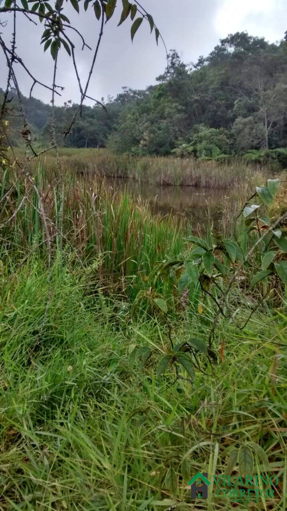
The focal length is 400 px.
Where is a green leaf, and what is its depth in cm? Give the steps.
Location: (246, 461)
Endpoints: (245, 445), (246, 476)
Apparent span = sqrt((246 - 245)^2 + (476 - 445)^2) = 31 px
Physical span ≈ 12.0 cm
Distance = focal length * physical span / apparent span = 400 * 12.0 / 31 = 154.8 cm
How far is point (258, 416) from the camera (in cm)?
174.7
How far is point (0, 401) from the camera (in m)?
1.955
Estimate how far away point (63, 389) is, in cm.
208.0
